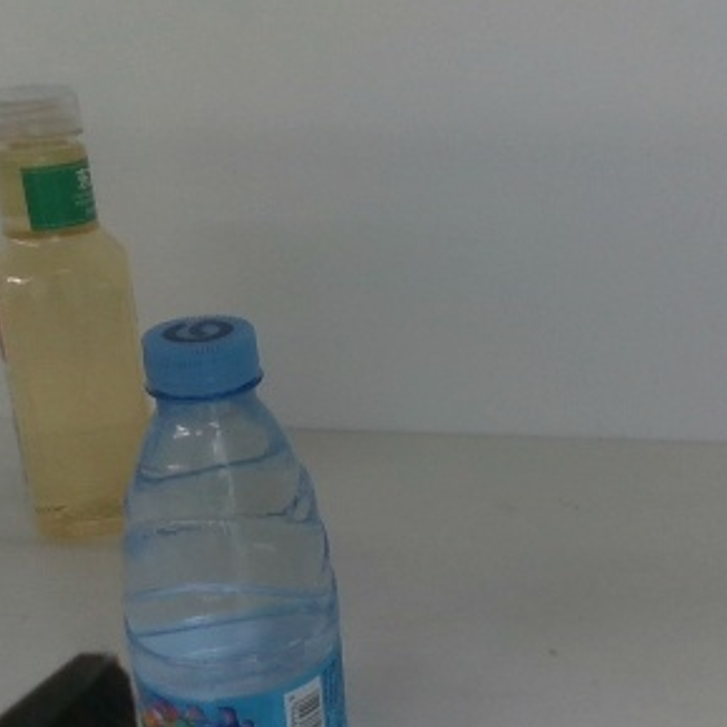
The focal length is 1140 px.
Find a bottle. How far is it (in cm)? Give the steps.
Position in the image: (225, 542)
Opposite edges: (128, 589), (333, 574)
Size in pixels = sqrt((333 - 128)**2 + (589 - 574)**2) = 206 px
Actual size ~ 5.9 cm
Depth = focal length * actual size / size in pixels = 1140 * 5.9 / 206 = 32.7 cm
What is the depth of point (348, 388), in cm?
66.2
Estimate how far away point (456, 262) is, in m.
0.621
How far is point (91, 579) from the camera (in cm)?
51.5
